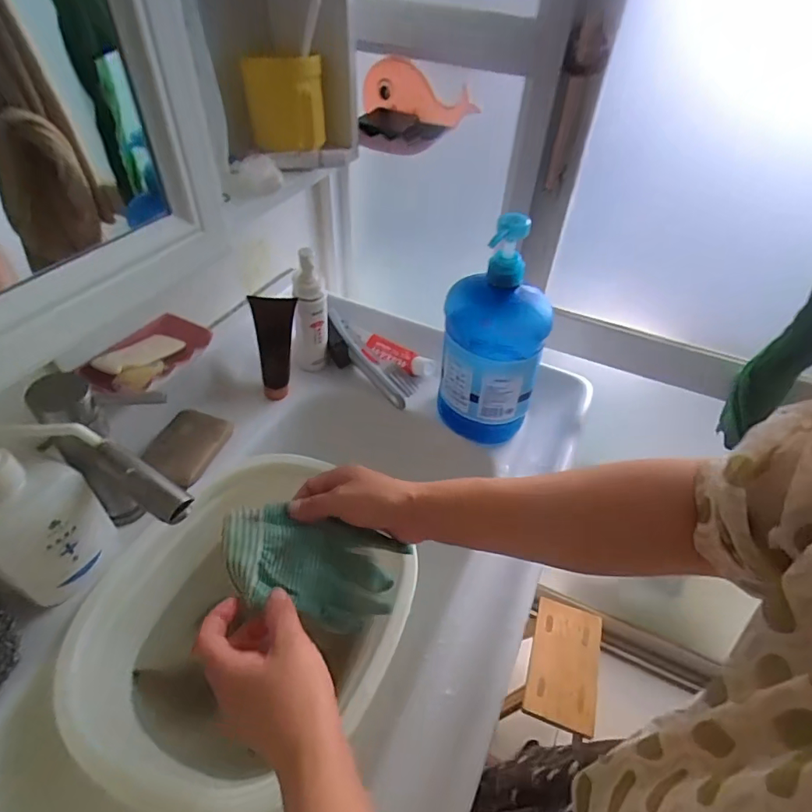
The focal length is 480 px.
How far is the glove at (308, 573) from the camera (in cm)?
39.8
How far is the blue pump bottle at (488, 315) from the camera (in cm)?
52.0
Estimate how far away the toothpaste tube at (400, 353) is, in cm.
67.5
